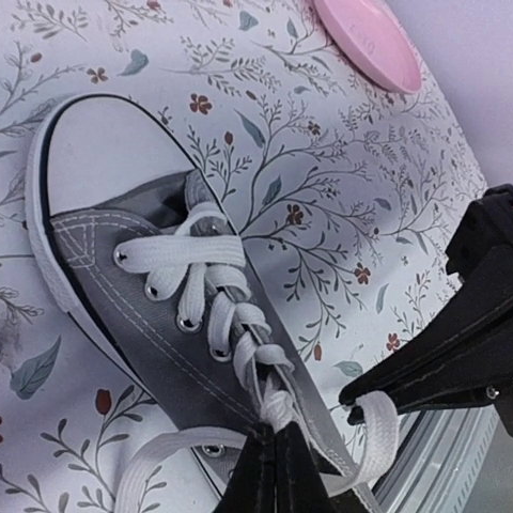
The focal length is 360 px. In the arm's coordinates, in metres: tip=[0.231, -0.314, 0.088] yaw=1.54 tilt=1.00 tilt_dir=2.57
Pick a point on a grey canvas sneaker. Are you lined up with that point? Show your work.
Grey canvas sneaker: at (136, 245)
Where the gripper would land if it went straight down: (210, 423)
Gap right in the picture ≈ -0.036 m
Gap up in the picture ≈ 0.058 m
Picture right, in the arm's axes = (cos(yaw), sin(yaw)) = (cos(1.54), sin(1.54)) = (0.031, 1.000)
Picture up, in the arm's axes = (-sin(yaw), cos(yaw)) = (-1.000, 0.031)
Move = gap right × picture right + gap up × picture up = -0.036 × (0.031, 1.000) + 0.058 × (-1.000, 0.031) = (-0.059, -0.034) m
New position = tip + move = (0.231, -0.314) + (-0.059, -0.034) = (0.172, -0.348) m
Length of the move = √((-0.059)² + (-0.034)²) = 0.068 m
Lined up (within 0.02 m)? 0.068 ≥ 0.02, so no
